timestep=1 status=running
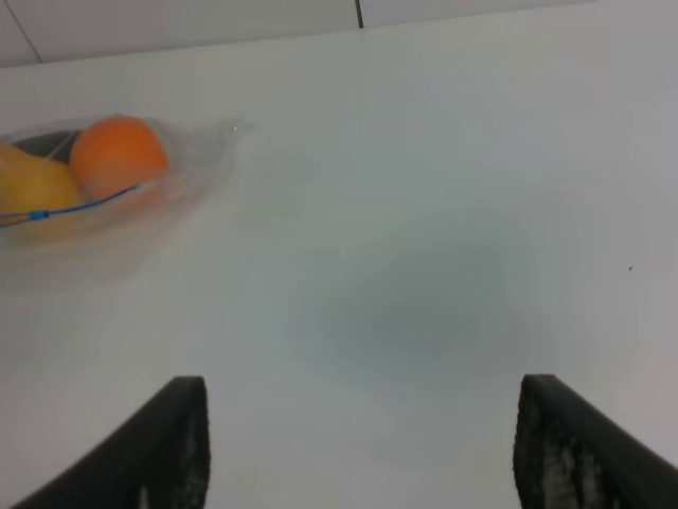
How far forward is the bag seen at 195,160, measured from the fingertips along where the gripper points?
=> about 0.408m
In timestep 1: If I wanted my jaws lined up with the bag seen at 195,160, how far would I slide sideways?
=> 0.117m to the left
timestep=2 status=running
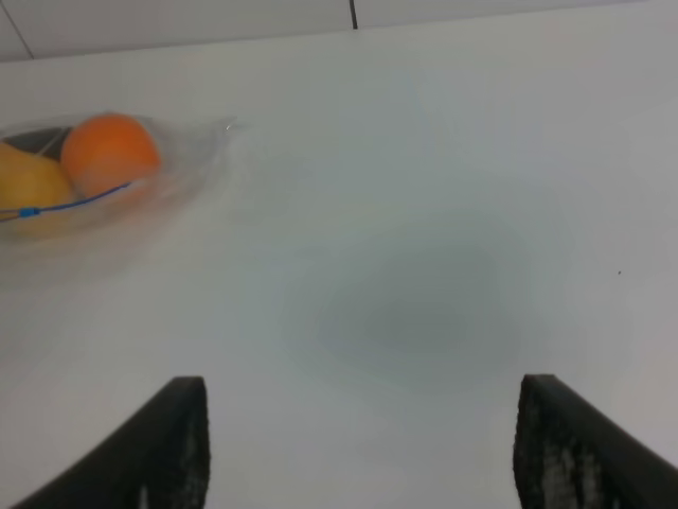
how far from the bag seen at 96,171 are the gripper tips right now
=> about 0.424m
